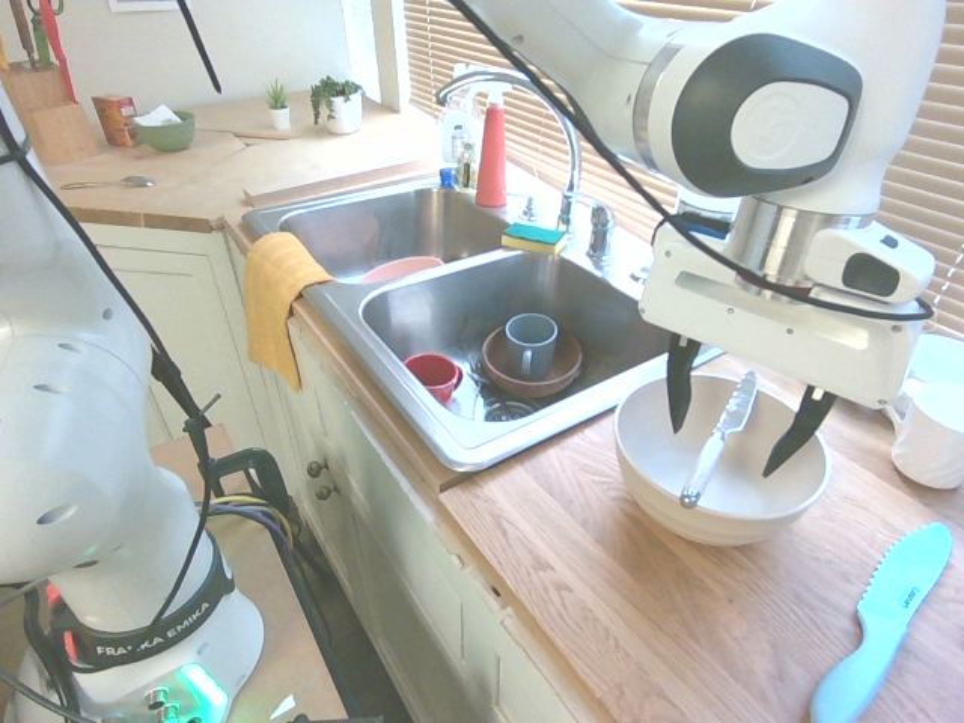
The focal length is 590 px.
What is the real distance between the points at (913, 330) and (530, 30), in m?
0.306
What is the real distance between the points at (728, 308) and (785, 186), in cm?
12.3
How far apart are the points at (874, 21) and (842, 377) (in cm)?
22.0
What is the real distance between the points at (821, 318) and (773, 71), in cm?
18.5
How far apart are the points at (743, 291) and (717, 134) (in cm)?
16.1
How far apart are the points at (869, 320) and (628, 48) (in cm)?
23.7
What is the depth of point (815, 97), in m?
0.311
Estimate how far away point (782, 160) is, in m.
0.326
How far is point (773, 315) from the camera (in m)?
0.432
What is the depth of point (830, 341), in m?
0.412
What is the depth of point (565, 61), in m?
0.396
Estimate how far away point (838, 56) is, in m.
0.314
